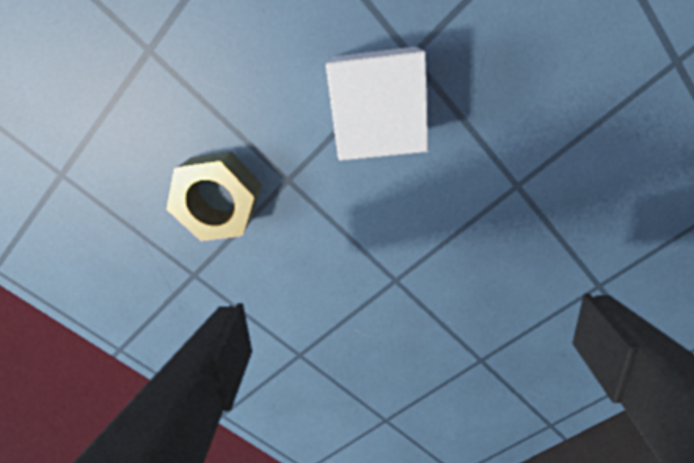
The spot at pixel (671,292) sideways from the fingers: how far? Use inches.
right 4.3 in
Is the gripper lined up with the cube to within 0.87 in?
no
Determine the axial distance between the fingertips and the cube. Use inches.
0.9 in
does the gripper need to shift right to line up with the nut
no
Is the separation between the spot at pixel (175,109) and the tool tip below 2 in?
no
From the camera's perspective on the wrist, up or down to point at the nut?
up
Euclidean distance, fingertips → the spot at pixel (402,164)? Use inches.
2.3 in
